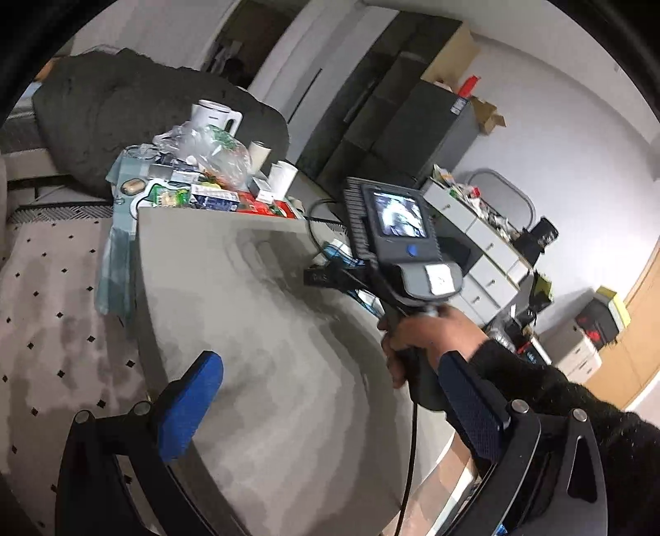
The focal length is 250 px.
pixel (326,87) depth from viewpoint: 6ft
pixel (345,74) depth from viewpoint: 6ft
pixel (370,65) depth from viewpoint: 6ft
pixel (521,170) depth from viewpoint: 4ft
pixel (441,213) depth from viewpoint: 5ft
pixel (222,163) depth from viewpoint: 2ft
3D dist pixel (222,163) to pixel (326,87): 7ft
